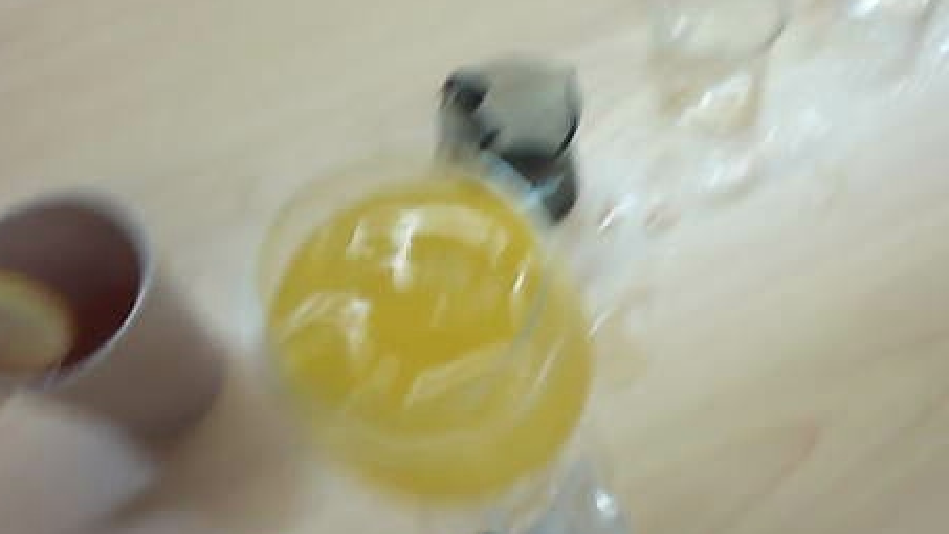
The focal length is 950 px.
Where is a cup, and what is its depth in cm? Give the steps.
Location: (141, 369)
Edge pixels: (67, 404), (120, 206)
Size in the image = sqrt((120 - 67)^2 + (404 - 206)^2) = 205 px
True size ≈ 7.0 cm
Depth = focal length * true size / size in the image = 950 * 7.0 / 205 = 32.4 cm
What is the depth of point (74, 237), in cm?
35.9
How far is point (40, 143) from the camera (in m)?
0.471
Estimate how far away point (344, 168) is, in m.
0.454
